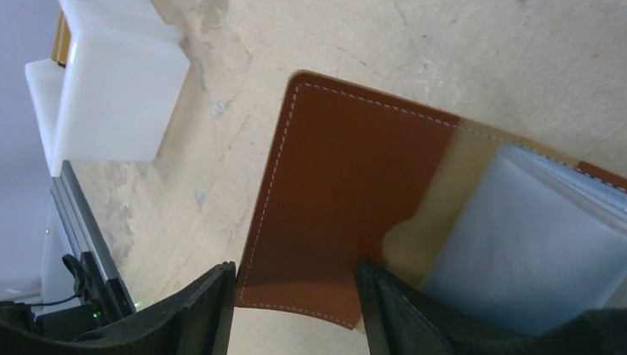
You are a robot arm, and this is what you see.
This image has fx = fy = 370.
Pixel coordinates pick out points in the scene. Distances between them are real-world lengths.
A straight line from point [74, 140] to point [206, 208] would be 10.7 centimeters long.
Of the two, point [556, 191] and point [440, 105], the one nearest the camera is point [556, 191].
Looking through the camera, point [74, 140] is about 26.2 centimeters away.
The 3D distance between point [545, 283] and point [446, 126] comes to 5.4 centimeters.
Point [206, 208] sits 27.2 centimeters from the camera.
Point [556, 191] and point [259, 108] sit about 16.5 centimeters from each other.
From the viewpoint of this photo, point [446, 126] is 12.1 centimeters away.
